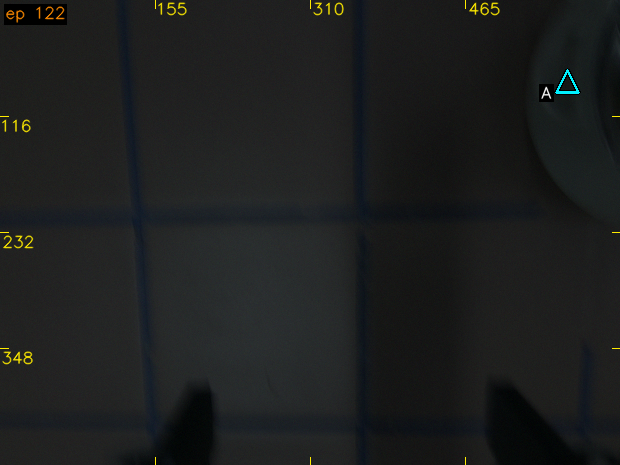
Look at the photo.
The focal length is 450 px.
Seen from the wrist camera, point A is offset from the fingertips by 7 inches right.
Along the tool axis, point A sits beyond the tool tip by 8 inches.
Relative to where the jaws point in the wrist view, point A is 6 inches up.
